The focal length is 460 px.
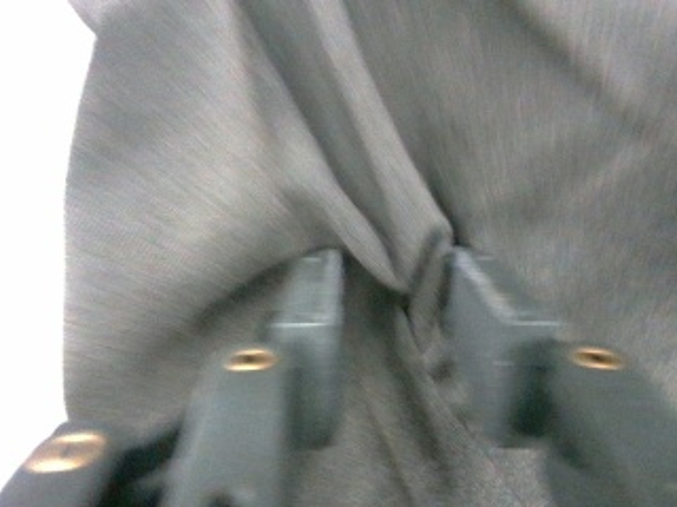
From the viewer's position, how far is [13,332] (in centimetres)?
13.5

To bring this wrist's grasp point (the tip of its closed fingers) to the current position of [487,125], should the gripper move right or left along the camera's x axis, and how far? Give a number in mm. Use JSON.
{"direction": "right", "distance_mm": 30}

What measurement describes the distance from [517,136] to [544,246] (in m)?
0.04

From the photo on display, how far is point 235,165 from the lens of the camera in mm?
112

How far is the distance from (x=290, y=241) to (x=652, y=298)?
0.391 feet

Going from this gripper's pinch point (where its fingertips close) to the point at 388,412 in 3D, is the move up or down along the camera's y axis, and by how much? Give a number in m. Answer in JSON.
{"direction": "down", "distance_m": 0.038}

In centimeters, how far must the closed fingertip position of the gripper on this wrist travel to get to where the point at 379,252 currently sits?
1.4

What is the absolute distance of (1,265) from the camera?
0.14m

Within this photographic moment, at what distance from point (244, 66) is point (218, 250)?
46mm

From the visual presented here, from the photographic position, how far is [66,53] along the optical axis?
151mm

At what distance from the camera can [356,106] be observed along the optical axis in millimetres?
119

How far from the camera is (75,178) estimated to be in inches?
4.36

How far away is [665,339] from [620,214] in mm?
43

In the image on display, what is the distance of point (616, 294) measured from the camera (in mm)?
145

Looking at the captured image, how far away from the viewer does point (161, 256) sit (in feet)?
0.36

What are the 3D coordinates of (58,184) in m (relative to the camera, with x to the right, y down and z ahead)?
(-0.086, -0.021, 0.144)

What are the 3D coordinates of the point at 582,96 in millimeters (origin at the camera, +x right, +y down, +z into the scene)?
(74, -48, 135)

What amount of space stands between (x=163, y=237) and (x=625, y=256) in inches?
5.44

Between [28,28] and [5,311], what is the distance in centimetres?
9.2

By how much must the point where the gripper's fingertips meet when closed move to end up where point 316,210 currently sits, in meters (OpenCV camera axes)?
(-0.021, -0.018, 0.009)

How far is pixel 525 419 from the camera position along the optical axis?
0.08m

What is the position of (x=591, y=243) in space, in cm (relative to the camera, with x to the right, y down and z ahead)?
(8.1, -0.3, 14.3)
